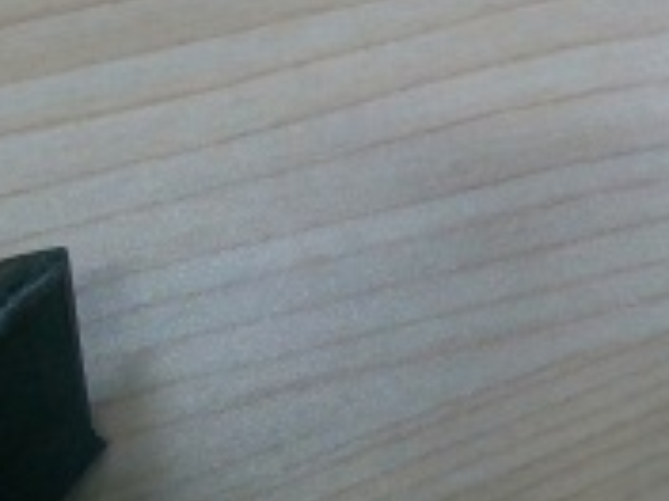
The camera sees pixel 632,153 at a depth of 132 millimetres.
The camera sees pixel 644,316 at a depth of 122 millimetres.
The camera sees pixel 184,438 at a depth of 119 millimetres.
